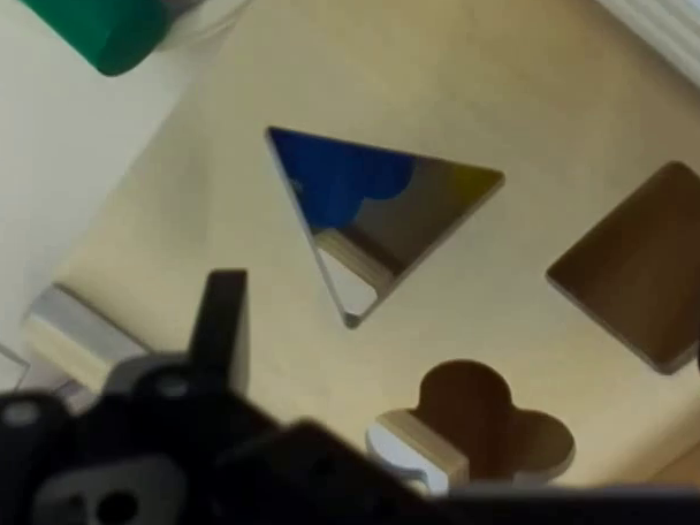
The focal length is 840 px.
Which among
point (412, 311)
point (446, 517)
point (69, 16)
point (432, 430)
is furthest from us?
point (69, 16)

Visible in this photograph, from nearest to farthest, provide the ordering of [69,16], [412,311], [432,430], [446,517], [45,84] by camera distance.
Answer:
[446,517], [412,311], [432,430], [69,16], [45,84]

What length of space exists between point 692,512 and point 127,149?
260mm

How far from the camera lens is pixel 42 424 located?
0.346 feet

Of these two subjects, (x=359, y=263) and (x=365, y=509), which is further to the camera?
(x=359, y=263)

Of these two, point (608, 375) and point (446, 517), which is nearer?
point (446, 517)

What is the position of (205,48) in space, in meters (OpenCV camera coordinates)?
(-0.051, -0.075, 0.291)

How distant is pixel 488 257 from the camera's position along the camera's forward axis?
16.6 cm

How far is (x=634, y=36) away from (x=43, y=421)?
0.358ft

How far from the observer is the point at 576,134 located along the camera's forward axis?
0.495 ft

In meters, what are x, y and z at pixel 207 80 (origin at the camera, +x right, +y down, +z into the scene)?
(-0.027, -0.035, 0.157)

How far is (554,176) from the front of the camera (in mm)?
156

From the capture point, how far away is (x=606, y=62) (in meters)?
0.14

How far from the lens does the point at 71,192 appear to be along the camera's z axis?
0.33 m

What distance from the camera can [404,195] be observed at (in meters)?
0.17

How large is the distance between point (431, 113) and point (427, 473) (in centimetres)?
8.7

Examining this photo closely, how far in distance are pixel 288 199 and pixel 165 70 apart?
0.503 feet

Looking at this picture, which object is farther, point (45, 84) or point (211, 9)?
point (45, 84)

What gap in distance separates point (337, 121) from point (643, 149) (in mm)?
55

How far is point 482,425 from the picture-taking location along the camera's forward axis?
193 millimetres

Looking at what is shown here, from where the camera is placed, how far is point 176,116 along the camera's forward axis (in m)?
0.16

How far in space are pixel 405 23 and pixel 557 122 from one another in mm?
32

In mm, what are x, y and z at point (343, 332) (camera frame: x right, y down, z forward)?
(-1, 14, 178)
